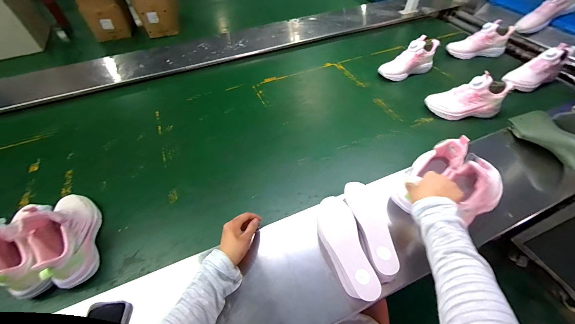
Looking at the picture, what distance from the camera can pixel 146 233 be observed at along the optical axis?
0.60m

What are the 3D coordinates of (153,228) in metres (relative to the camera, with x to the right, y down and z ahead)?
(-0.331, 0.165, 0.604)

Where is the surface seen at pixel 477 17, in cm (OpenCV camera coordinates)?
(99.6, -75.5, 128.5)

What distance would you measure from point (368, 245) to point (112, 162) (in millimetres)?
753

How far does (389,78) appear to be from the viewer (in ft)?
3.13

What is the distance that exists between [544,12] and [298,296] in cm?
149.8

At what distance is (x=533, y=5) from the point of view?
3.800 feet

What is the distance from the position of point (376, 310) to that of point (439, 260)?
36.8cm

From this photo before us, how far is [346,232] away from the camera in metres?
0.53

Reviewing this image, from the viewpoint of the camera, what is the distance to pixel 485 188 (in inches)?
19.69

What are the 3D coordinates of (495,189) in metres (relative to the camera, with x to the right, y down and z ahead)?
(0.474, 0.062, 0.558)

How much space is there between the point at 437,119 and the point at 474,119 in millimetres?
124

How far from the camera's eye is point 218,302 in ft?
1.48

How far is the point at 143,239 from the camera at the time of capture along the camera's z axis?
587mm

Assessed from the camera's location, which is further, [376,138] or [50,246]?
[376,138]

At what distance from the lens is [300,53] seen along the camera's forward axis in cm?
112.6

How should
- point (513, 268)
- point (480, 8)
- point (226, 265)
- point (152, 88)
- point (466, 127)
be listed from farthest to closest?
1. point (480, 8)
2. point (513, 268)
3. point (152, 88)
4. point (466, 127)
5. point (226, 265)

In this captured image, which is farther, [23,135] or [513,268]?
[513,268]

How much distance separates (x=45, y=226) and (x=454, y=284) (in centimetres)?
75.6

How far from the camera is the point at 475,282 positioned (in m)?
0.32

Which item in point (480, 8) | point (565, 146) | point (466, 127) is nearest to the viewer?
point (565, 146)

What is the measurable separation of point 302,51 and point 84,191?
38.58 inches

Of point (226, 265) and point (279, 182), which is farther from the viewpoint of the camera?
point (279, 182)
